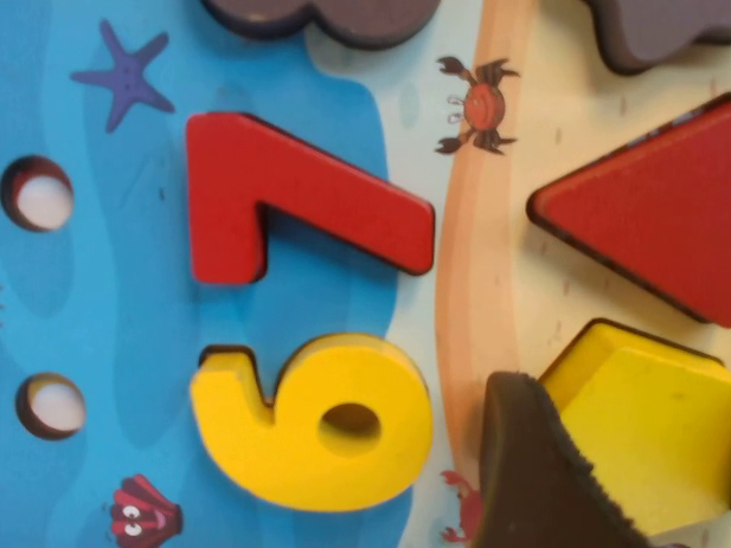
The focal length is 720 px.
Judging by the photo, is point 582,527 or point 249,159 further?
point 249,159

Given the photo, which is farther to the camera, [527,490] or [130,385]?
[130,385]

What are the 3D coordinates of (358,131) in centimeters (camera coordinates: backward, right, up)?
(-11.7, -0.1, 2.3)

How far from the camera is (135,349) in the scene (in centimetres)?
12.7

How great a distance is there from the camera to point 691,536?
0.128 metres

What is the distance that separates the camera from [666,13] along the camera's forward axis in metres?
0.102

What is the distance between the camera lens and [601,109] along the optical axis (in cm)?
11.6

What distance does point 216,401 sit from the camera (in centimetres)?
12.2

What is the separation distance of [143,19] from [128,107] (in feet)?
0.045

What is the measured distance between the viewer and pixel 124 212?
122mm

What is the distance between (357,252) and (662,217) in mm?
49

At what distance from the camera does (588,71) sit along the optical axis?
0.114 meters

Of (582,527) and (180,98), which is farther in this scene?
(180,98)

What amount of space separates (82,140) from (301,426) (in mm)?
60

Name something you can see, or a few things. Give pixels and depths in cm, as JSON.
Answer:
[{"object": "red triangle", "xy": [660, 219], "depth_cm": 11.4}]

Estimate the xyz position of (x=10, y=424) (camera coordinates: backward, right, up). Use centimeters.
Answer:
(-13.1, -6.4, -2.7)

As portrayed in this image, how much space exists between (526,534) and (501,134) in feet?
0.224

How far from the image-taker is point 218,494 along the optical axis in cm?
13.3
